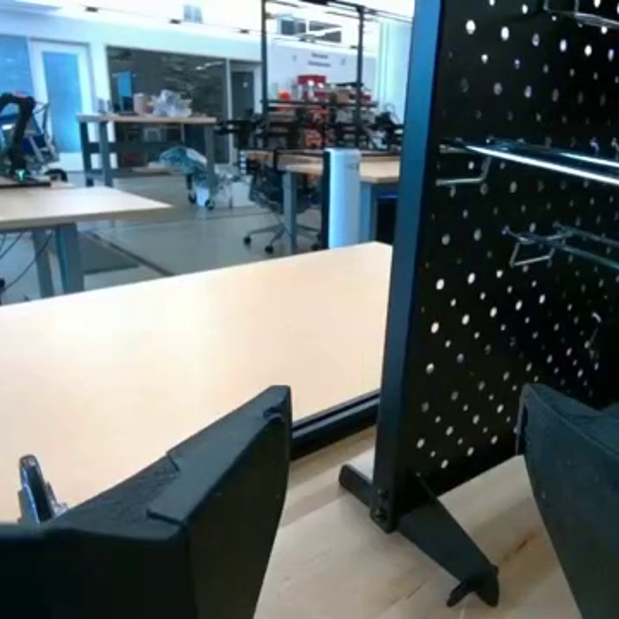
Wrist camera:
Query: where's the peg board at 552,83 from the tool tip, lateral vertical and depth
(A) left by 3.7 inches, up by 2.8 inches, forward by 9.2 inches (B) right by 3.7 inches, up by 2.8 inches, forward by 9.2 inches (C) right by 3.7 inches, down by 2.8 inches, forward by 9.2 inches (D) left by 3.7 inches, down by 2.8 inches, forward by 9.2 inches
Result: (B) right by 3.7 inches, up by 2.8 inches, forward by 9.2 inches
